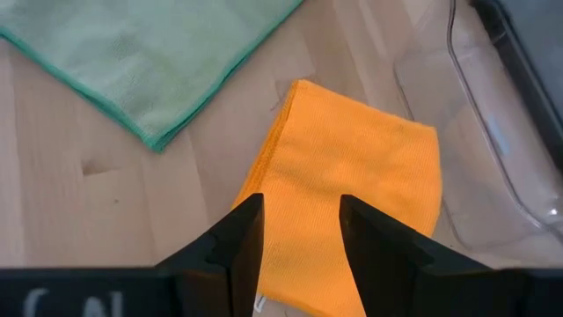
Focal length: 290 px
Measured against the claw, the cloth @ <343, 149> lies right.
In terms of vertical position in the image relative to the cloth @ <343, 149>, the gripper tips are further down.
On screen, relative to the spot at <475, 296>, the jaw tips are higher.
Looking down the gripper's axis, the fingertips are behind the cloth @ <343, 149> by 13.9 cm.
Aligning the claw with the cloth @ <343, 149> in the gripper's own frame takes 4.3 cm right and 2.6 cm down.
